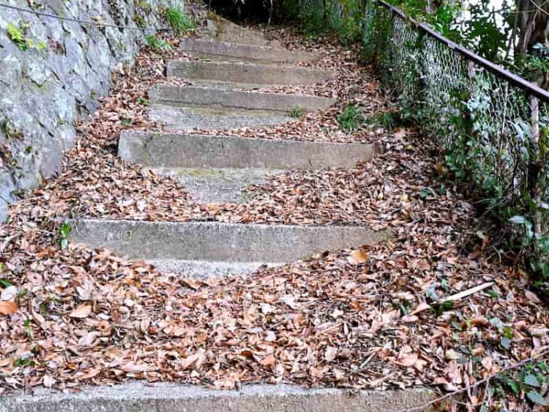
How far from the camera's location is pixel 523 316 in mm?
2058

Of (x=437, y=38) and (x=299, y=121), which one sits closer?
(x=437, y=38)

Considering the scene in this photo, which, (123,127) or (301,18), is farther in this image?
(301,18)

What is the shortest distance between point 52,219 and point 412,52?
3037mm

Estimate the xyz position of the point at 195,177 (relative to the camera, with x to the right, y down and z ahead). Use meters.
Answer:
(-0.54, -0.20, 3.28)

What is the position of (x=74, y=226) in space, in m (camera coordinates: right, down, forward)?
(-1.07, 0.11, 2.57)

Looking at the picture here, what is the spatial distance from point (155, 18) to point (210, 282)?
420 cm

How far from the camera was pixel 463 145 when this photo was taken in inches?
117

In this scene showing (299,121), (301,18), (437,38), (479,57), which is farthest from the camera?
(301,18)

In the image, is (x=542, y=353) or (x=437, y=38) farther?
(x=437, y=38)

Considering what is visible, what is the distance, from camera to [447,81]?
3336mm

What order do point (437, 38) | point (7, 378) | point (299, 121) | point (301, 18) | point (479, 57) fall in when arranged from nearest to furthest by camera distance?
1. point (7, 378)
2. point (479, 57)
3. point (437, 38)
4. point (299, 121)
5. point (301, 18)

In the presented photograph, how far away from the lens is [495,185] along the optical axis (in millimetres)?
2589

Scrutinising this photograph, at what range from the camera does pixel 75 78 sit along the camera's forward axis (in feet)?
11.8

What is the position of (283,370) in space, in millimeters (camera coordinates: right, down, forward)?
(35, 641, 1923)

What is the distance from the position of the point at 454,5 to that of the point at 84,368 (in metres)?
5.46

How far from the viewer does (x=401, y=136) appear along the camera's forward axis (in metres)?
3.63

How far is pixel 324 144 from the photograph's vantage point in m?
3.49

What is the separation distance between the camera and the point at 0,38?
287 cm

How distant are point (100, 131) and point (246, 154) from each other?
3.65ft

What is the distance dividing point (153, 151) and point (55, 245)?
42.8 inches

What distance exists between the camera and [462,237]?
2528 millimetres

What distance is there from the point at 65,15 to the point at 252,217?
7.71 feet
